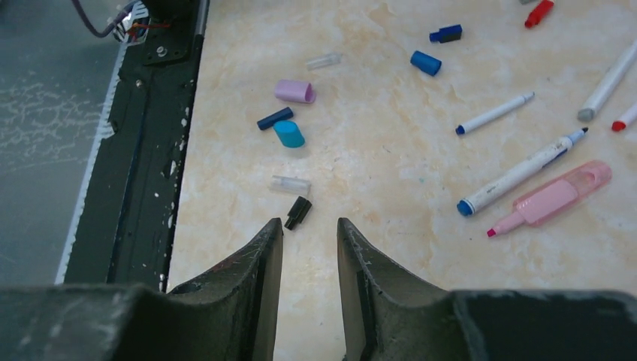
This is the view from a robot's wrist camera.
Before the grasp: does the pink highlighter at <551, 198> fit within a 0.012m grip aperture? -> No.
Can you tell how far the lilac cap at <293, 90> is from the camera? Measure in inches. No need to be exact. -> The depth is 14in.
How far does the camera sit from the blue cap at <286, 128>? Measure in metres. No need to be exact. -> 0.33m.
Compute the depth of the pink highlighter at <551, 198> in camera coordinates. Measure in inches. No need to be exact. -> It's 11in away.
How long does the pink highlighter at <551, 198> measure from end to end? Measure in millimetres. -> Approximately 119mm.
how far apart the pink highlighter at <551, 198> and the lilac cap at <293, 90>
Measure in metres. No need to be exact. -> I get 0.27m.
